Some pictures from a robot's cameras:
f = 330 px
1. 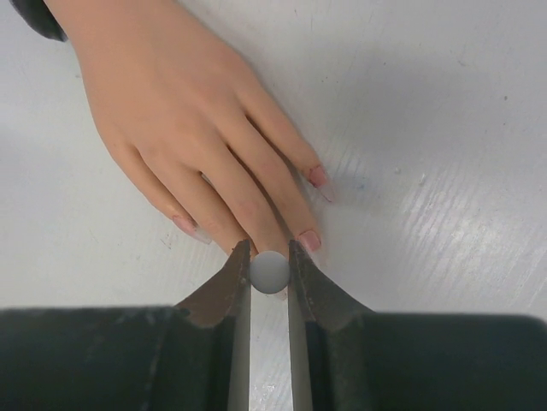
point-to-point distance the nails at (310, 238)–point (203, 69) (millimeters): 95
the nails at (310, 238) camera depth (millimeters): 168
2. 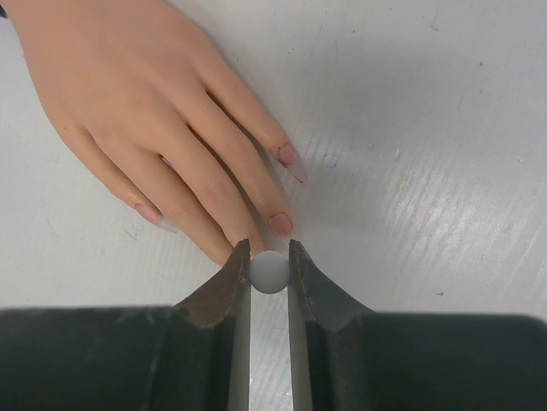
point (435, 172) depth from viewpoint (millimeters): 148
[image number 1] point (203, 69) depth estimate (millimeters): 152
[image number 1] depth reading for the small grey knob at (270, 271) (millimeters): 117
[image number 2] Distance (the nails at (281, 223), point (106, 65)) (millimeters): 101
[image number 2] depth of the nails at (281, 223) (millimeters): 158
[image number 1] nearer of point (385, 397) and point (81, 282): point (385, 397)
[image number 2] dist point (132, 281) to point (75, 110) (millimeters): 98
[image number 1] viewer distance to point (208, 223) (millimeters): 168
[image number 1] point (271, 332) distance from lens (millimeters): 191
